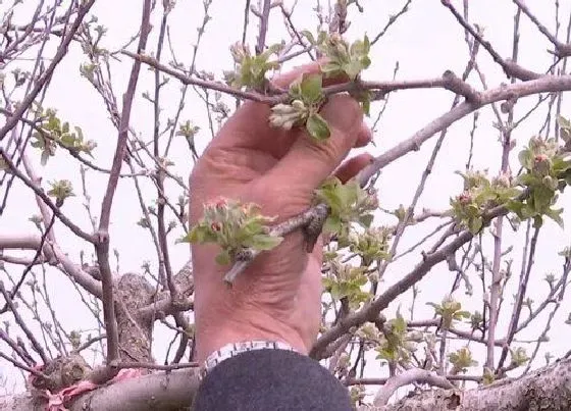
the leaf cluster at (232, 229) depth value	0.731 meters
